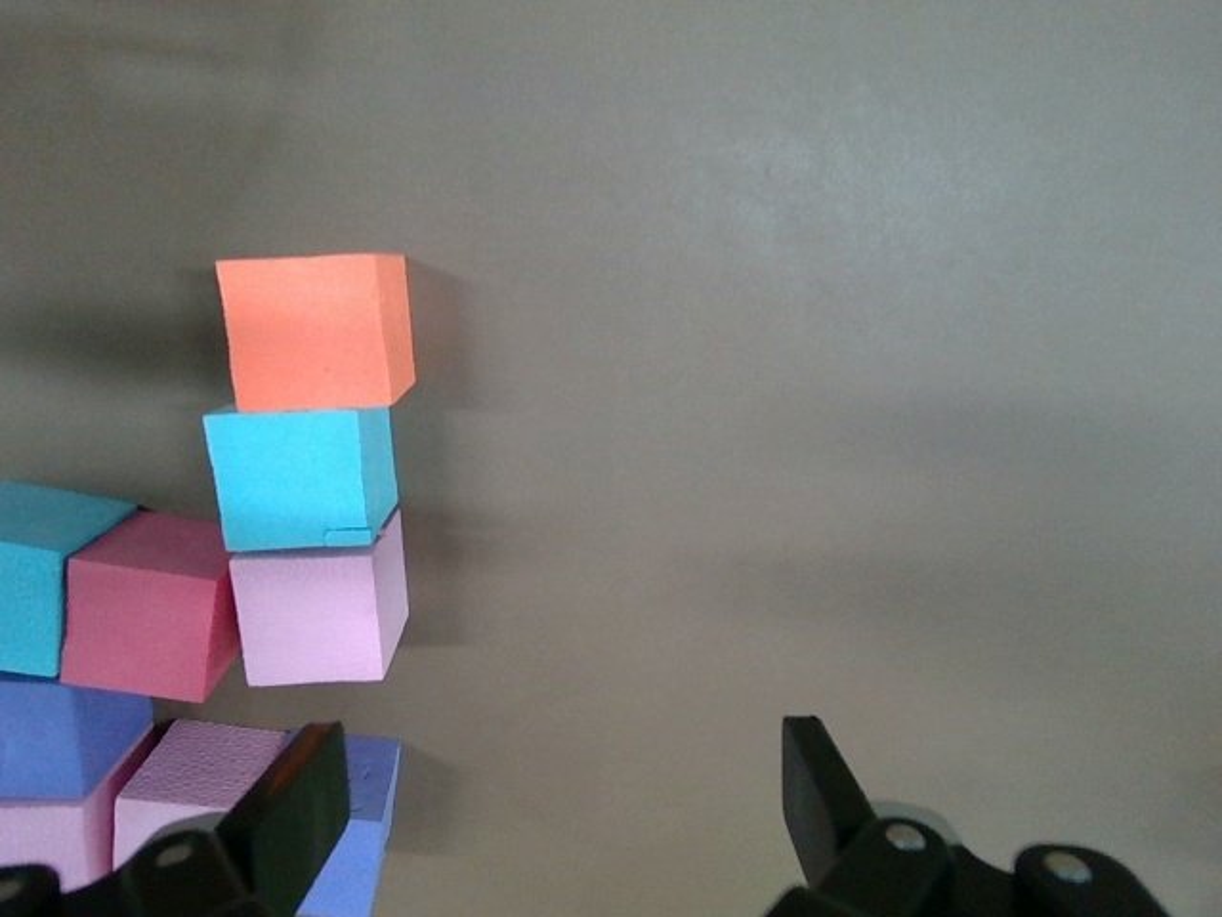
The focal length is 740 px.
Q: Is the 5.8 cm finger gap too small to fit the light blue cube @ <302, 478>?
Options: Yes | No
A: Yes
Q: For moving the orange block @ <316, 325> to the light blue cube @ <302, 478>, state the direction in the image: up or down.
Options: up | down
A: down
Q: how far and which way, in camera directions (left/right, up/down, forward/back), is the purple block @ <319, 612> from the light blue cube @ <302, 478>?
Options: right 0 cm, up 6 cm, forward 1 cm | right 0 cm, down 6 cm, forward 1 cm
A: right 0 cm, down 6 cm, forward 1 cm
